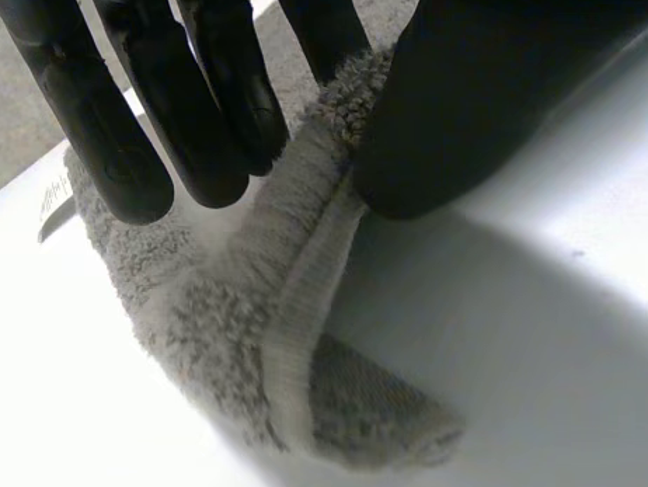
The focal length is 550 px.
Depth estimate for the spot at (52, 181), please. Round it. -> 0.49 m.
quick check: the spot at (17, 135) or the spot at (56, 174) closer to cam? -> The spot at (56, 174).
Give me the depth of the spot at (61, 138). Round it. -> 0.60 m.
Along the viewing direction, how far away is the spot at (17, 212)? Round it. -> 0.48 m.
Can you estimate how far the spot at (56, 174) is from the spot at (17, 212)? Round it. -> 0.05 m.
